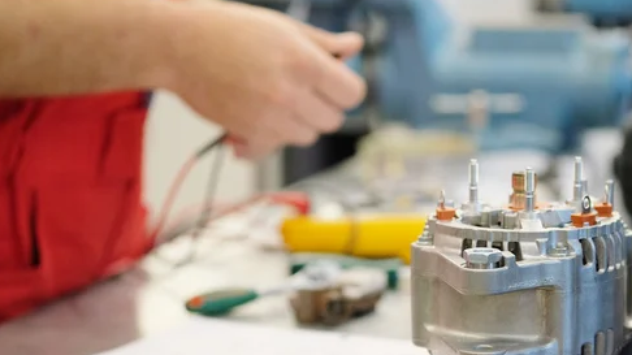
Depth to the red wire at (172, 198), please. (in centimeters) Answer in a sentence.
The red wire at (172, 198) lies at roughly 179.4 centimeters from the camera.
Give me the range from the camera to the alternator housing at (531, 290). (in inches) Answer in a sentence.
The distance between the lens and the alternator housing at (531, 290) is 43.4 inches.
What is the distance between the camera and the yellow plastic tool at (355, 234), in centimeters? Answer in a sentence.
The distance between the lens and the yellow plastic tool at (355, 234) is 164.6 centimeters.
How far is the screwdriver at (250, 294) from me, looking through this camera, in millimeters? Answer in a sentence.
The screwdriver at (250, 294) appears at a camera distance of 1476 millimeters.
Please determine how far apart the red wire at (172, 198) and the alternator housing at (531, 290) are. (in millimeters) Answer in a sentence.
In the real scene, the red wire at (172, 198) and the alternator housing at (531, 290) are separated by 755 millimeters, point to point.
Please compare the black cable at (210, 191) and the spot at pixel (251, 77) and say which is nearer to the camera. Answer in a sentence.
Of the black cable at (210, 191) and the spot at pixel (251, 77), the shallower in depth is the spot at pixel (251, 77).
